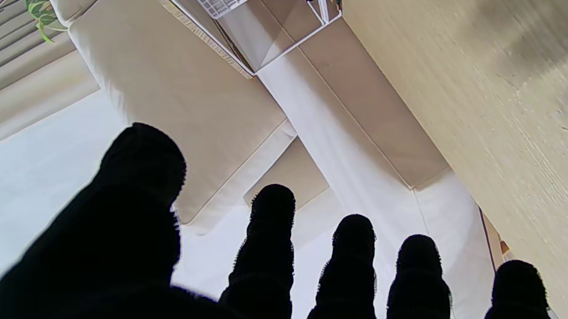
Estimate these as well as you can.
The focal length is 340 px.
Point (41,181) has a depth from the camera of 0.593 m.
Looking through the camera, point (482,126) is about 0.251 m away.
In camera coordinates, point (28,170) has a depth of 0.593 m.
In this image, point (472,279) is behind point (512,54) by roughly 0.334 m.
The z-distance from the camera to point (467,184) is 0.350 m.
From the lens, point (253,61) is about 0.515 m away.
